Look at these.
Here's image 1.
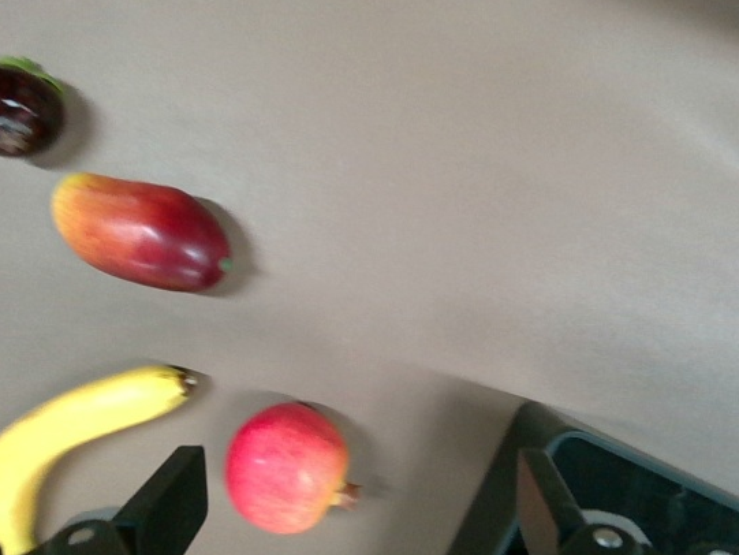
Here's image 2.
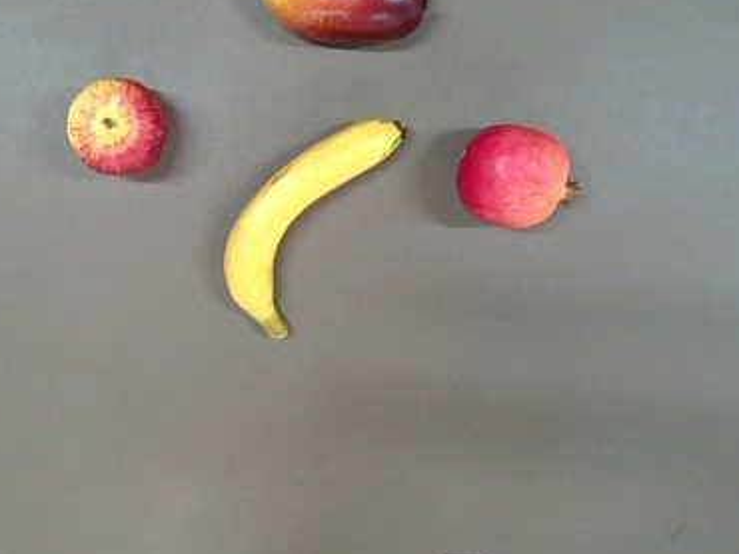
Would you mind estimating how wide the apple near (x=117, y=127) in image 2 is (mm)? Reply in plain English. Approximately 72 millimetres.
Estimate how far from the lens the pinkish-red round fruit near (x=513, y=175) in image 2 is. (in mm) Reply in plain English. I'd say 540 millimetres.
